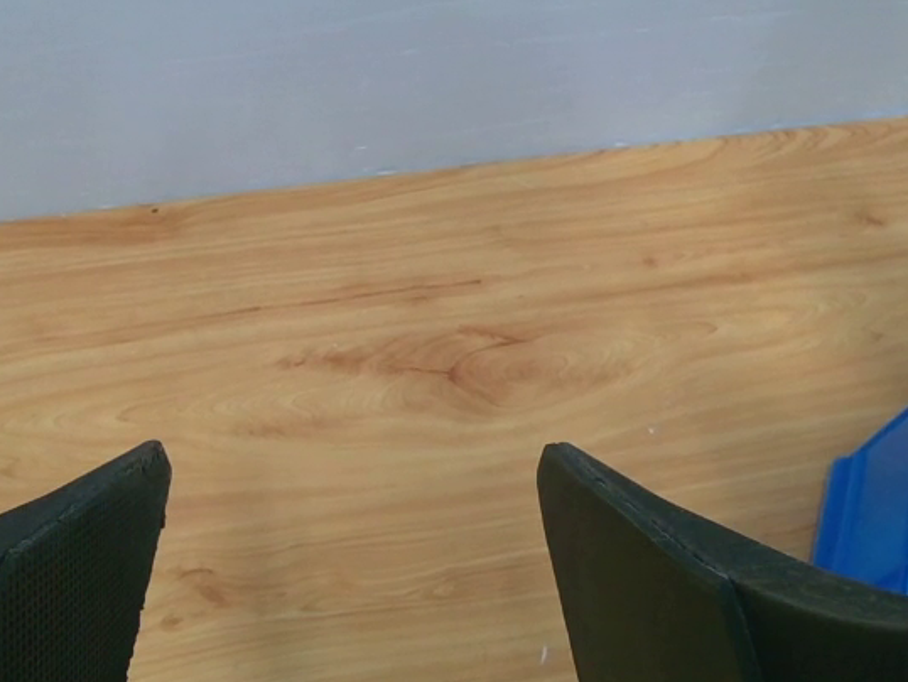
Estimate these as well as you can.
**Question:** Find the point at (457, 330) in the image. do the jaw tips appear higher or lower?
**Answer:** lower

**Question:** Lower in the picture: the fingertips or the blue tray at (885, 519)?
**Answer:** the blue tray at (885, 519)

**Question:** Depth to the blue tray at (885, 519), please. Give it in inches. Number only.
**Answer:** 10.9

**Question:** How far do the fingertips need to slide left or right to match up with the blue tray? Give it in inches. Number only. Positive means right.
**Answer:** 8.0

